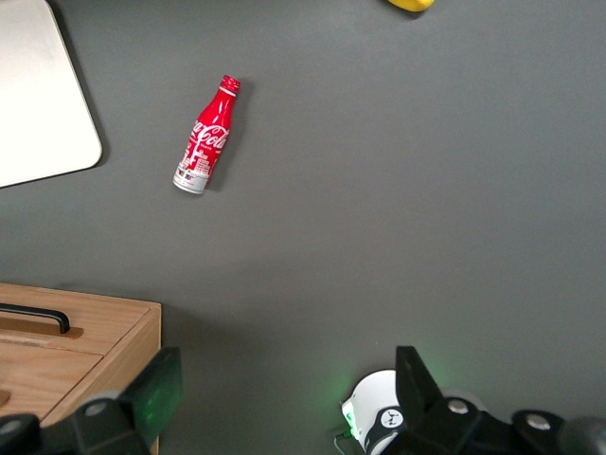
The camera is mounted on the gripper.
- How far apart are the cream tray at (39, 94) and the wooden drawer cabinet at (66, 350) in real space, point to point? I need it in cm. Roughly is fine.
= 41
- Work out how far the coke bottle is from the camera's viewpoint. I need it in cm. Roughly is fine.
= 55
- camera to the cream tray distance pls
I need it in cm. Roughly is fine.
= 59
